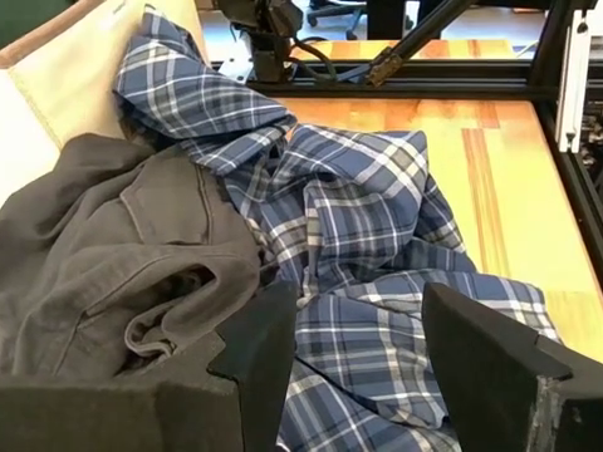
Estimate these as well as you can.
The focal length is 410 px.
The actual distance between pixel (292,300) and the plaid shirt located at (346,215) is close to 16.1 cm.
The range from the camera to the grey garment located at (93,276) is 21.8 cm.
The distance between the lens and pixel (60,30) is 29.2 cm.
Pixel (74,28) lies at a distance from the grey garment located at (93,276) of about 20.2 cm.
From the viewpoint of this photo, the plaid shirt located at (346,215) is 25.4 cm away.
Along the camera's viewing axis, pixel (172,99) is 31.8 cm out.
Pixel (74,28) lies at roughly 30.4 cm from the camera.
